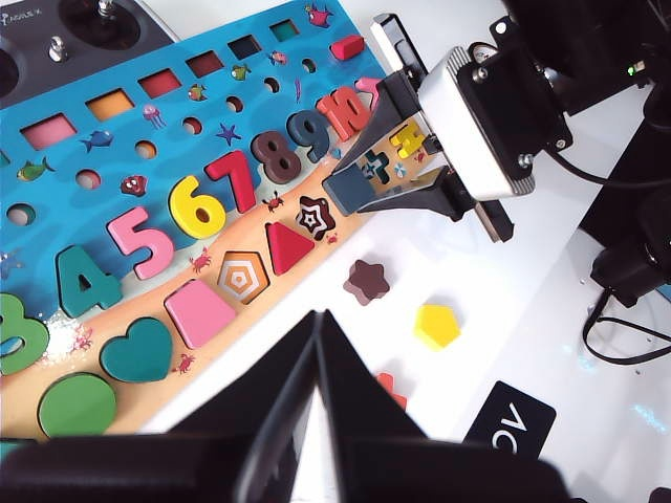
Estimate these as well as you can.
The pink block located at 199,313 measures 3.2 centimeters across.
Measured from the camera, the pink block located at 199,313 is 30.4 centimeters away.
